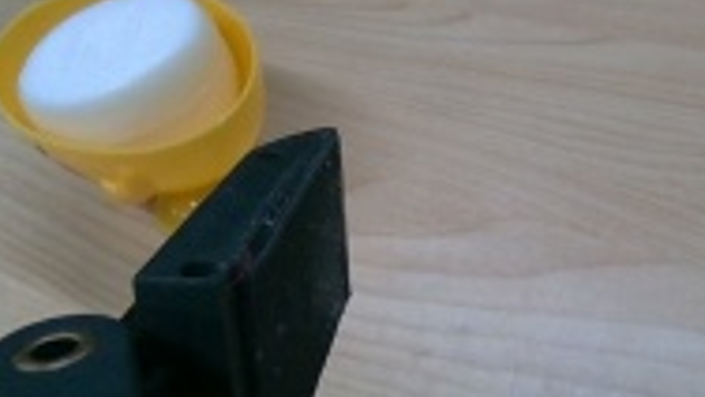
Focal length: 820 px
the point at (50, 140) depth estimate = 26.8 centimetres
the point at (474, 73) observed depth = 31.7 centimetres
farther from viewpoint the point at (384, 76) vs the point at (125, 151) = the point at (384, 76)
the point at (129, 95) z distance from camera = 26.6 centimetres
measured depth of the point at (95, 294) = 29.8 centimetres
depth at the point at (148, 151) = 25.2 centimetres
